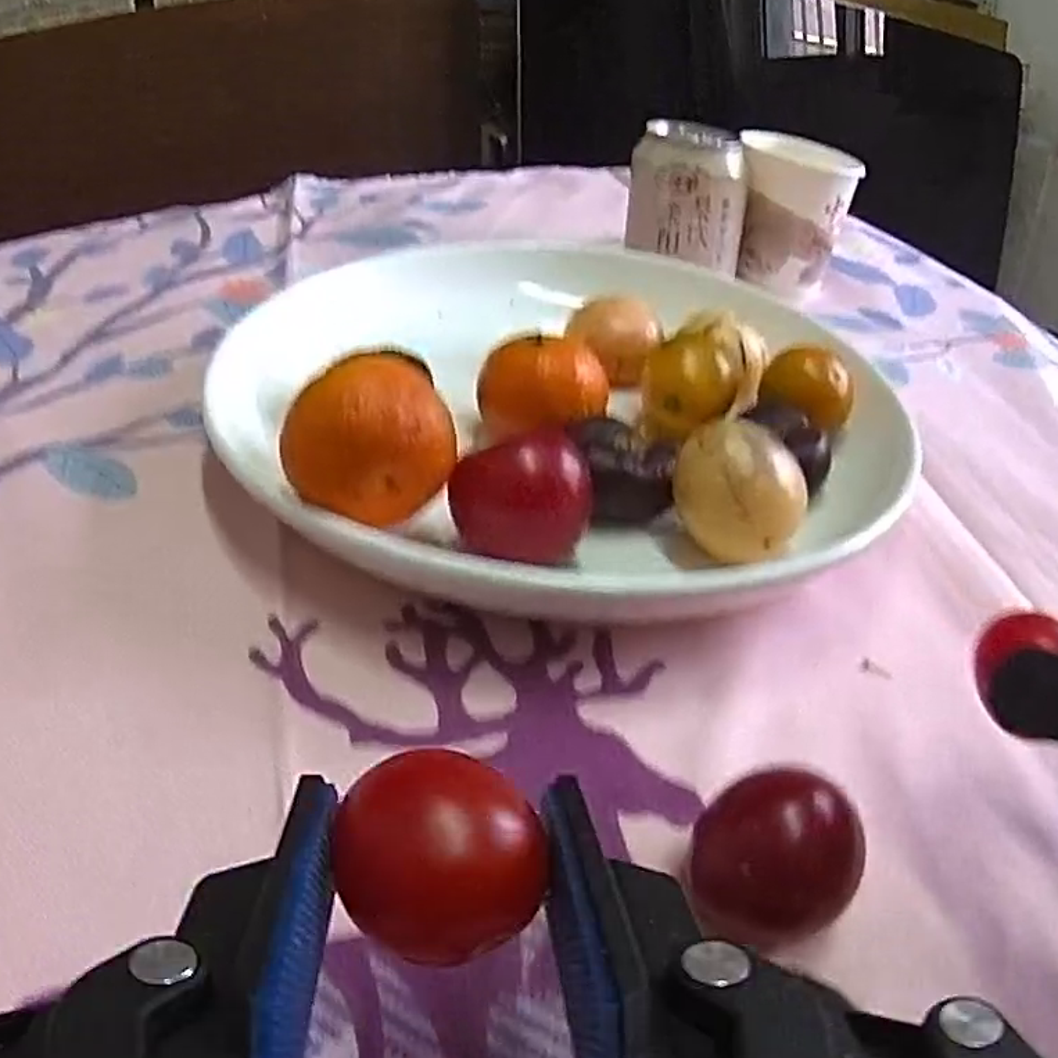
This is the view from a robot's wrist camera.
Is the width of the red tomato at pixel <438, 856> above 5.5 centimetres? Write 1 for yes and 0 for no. 0
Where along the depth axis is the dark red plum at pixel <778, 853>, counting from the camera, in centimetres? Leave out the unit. 15.1
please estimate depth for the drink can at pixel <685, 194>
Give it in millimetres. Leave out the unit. 392
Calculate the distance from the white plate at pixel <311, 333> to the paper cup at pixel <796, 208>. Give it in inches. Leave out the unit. 10.8
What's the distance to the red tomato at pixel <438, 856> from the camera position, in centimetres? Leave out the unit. 10.4
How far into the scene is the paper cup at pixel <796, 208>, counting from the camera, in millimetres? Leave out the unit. 399
